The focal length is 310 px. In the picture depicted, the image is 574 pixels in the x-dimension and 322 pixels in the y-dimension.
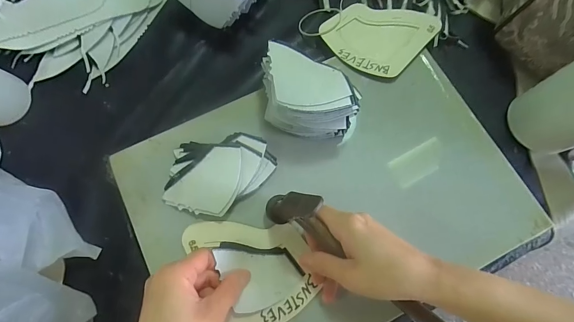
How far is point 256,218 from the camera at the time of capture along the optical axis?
0.338 meters

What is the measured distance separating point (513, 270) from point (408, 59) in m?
1.067

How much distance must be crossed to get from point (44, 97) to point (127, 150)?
14.6cm

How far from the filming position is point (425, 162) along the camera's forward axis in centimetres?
36.4

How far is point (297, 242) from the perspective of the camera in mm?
328

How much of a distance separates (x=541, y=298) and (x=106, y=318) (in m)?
0.399

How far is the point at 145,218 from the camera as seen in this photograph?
33.6cm

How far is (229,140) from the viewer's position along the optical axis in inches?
13.67

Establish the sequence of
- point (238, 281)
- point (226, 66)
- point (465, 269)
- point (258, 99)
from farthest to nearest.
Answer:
point (226, 66)
point (258, 99)
point (238, 281)
point (465, 269)

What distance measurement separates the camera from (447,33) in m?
0.415

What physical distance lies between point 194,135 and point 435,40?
327mm

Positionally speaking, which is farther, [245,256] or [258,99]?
[258,99]

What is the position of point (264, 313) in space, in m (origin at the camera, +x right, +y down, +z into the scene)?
(-0.023, 0.151, 0.310)

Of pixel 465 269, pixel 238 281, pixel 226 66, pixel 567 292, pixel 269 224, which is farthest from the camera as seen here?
pixel 567 292

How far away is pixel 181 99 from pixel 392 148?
26.9cm

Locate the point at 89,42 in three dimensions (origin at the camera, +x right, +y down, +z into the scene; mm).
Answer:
(-255, -153, 401)

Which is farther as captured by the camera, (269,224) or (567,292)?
(567,292)

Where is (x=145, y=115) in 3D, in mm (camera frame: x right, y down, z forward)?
(-177, -57, 388)

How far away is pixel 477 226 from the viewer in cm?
34.5

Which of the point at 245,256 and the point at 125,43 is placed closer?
the point at 245,256

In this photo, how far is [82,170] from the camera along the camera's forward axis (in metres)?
0.361

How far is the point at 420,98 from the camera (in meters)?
0.381

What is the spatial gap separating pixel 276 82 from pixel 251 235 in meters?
0.161
